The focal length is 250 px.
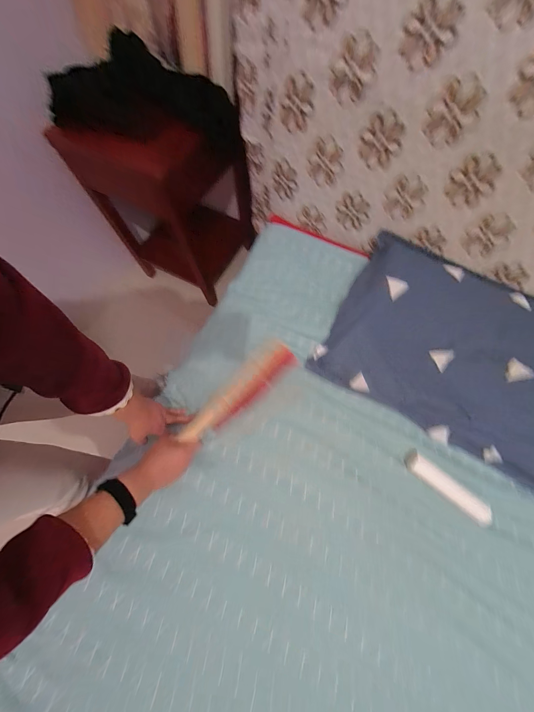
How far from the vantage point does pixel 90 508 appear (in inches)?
14.29

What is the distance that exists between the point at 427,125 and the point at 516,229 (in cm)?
28.4

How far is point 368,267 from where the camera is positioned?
0.673 meters

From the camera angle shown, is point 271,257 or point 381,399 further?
point 271,257

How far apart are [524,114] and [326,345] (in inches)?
20.45

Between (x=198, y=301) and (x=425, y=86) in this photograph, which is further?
(x=198, y=301)

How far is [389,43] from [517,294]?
22.38 inches

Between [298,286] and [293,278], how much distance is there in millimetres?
30

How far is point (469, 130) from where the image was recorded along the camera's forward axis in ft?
1.491

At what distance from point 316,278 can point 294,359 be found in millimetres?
243

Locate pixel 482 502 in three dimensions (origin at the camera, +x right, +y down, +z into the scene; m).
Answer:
(0.466, 0.316, 0.543)

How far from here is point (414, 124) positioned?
0.475m

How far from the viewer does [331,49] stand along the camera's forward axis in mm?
455

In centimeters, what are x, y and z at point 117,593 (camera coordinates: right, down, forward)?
(-29.9, 47.3, 50.1)

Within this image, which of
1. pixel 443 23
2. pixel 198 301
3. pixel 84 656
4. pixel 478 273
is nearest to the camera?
pixel 443 23

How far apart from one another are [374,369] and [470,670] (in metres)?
0.578

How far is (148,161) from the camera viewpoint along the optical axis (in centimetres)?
84.0

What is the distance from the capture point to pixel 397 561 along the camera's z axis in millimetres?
511

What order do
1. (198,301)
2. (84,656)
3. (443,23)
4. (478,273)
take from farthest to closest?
(198,301) → (478,273) → (84,656) → (443,23)

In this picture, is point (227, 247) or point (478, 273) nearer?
point (478, 273)

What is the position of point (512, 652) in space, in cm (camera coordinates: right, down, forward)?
(46.5, 56.3, 47.6)

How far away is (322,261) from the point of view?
0.711 m

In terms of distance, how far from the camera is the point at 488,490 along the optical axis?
0.552 metres
